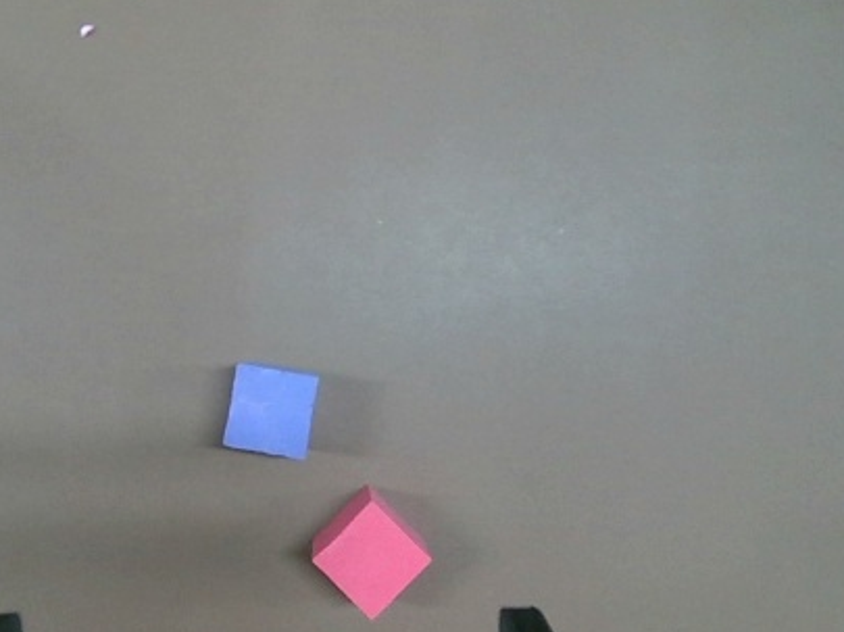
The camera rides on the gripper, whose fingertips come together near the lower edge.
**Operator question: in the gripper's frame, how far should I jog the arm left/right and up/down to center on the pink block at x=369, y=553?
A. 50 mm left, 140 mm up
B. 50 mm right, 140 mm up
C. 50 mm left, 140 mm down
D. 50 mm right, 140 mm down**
D

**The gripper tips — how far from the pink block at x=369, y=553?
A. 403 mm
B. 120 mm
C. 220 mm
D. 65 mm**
A

